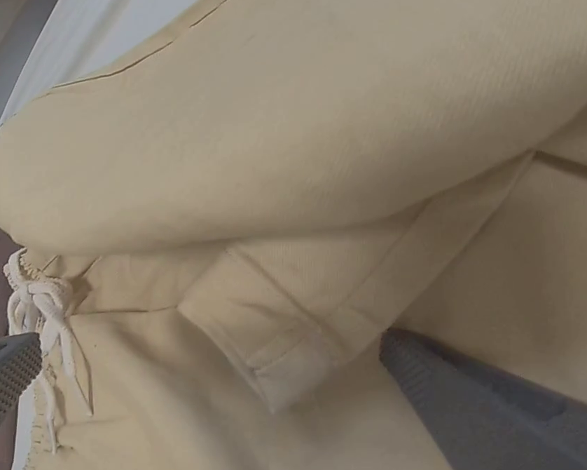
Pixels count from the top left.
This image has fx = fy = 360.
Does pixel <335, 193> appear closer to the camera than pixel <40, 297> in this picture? Yes.
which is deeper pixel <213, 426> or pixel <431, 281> The farther one is pixel <213, 426>.
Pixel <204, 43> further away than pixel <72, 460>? Yes.
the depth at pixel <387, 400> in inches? 3.9 in from the camera.
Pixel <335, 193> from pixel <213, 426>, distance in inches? About 3.8 in, straight-line.
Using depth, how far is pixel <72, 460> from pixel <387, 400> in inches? Estimated: 5.9 in.
